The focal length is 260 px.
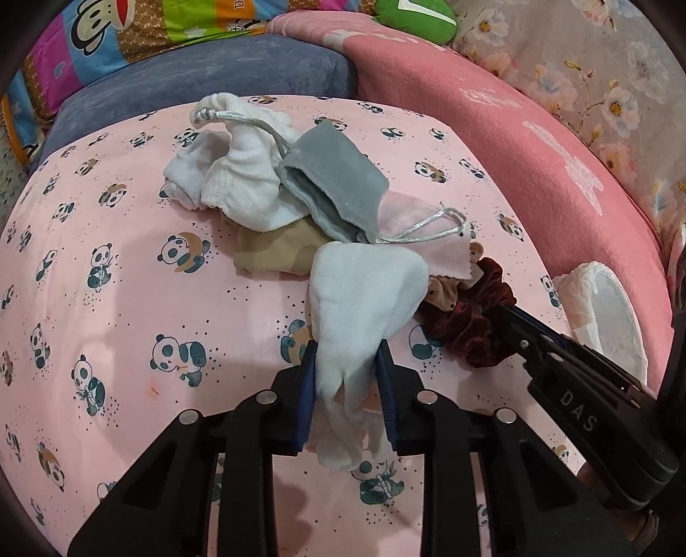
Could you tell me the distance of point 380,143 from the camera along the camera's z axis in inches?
9.61

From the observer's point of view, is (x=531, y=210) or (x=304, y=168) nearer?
(x=304, y=168)

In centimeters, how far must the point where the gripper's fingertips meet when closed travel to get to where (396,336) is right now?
3.5

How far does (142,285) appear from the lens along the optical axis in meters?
0.127

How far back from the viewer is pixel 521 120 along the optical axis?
0.356 m

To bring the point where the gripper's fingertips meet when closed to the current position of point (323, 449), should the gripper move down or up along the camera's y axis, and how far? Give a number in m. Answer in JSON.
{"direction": "down", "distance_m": 0.047}

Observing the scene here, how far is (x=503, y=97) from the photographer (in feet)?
1.435

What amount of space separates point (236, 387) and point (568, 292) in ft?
1.064

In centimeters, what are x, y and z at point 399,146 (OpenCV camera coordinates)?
(5.3, -14.2, 25.1)

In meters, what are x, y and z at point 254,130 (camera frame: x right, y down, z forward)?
(-0.041, -0.065, 0.095)

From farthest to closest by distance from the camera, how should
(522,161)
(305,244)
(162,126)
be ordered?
(522,161) > (162,126) > (305,244)

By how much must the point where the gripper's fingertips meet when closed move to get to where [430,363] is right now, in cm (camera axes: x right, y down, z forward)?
(4.8, 1.4, 1.6)

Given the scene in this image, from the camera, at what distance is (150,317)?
0.121 meters

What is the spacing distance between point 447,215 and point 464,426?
0.134 metres

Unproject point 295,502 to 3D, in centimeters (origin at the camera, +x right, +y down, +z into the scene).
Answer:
(-2.7, 11.1, 9.6)

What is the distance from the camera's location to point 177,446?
0.167 feet

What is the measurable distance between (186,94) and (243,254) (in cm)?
40.6

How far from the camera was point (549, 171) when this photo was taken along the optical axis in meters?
0.290

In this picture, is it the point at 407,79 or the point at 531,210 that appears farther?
the point at 407,79

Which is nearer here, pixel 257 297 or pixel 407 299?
pixel 407 299

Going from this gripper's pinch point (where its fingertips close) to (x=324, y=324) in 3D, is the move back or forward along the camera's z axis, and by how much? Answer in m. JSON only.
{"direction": "back", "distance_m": 0.023}

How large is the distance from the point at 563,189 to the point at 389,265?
37.3 cm

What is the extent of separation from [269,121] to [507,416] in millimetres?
157

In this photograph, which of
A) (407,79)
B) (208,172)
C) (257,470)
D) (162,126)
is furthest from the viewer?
(407,79)

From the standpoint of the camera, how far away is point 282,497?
0.313ft

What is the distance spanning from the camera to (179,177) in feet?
0.424

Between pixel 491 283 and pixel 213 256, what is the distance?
0.581 ft
